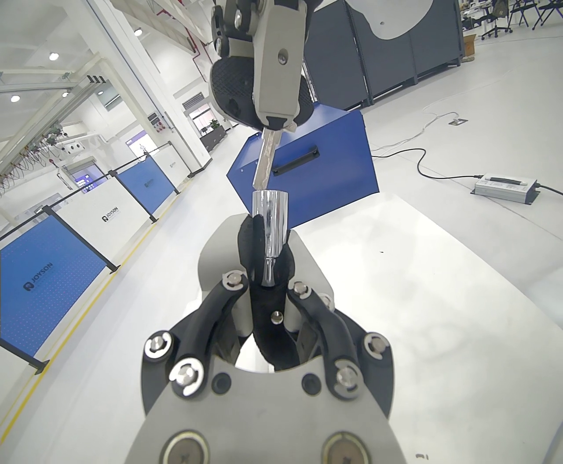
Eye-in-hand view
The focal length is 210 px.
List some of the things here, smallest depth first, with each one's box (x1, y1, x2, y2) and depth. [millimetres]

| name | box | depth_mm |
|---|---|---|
| blue metal box | [227, 103, 379, 228] | 609 |
| cardboard box | [464, 34, 477, 56] | 3071 |
| dark gray cabinet | [304, 0, 464, 110] | 3273 |
| white partition panel | [57, 178, 148, 260] | 3343 |
| blue partition panel | [118, 156, 173, 214] | 4463 |
| white partition panel | [151, 145, 190, 187] | 5520 |
| dark gray cabinet | [200, 127, 227, 152] | 7318 |

